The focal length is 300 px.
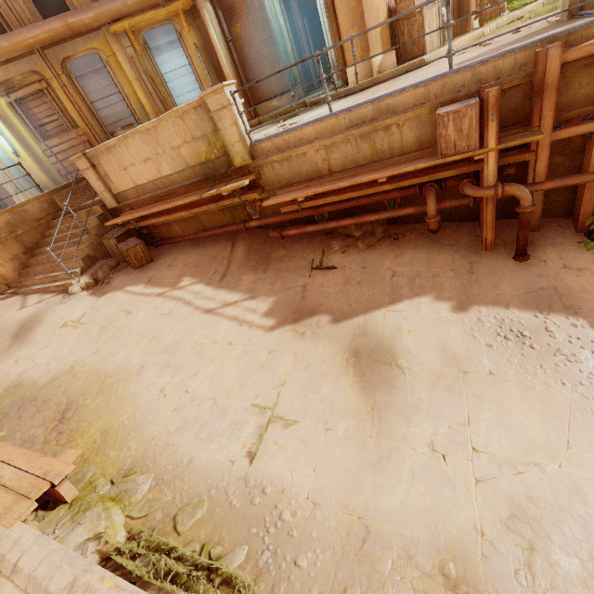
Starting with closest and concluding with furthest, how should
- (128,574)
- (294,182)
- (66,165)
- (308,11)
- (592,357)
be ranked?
1. (128,574)
2. (592,357)
3. (294,182)
4. (66,165)
5. (308,11)

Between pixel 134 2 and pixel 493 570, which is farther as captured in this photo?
pixel 134 2

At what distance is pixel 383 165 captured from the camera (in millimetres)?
5547

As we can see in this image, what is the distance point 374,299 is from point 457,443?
8.68ft

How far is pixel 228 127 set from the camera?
20.5 ft

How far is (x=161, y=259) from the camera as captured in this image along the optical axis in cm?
834

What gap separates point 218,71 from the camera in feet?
40.2

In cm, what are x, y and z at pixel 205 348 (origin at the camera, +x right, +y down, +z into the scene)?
(-173, 97, 562)

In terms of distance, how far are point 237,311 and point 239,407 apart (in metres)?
2.20

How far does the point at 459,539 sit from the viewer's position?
112 inches

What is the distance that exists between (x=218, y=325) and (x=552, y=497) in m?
5.35

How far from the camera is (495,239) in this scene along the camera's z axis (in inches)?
220

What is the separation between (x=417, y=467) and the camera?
3.43 meters

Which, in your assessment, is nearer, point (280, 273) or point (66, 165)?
point (280, 273)

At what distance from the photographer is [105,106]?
465 inches

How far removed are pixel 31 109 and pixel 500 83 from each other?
15078 mm

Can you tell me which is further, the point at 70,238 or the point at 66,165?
the point at 66,165

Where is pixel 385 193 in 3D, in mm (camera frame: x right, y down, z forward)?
(1782, -2081, 5973)

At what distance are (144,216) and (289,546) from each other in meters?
8.55

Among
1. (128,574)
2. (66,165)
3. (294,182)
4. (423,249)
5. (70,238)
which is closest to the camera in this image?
(128,574)

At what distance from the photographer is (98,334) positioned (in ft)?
21.7

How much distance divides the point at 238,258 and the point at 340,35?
6758 millimetres

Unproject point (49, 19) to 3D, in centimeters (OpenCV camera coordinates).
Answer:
(-789, -884, 948)
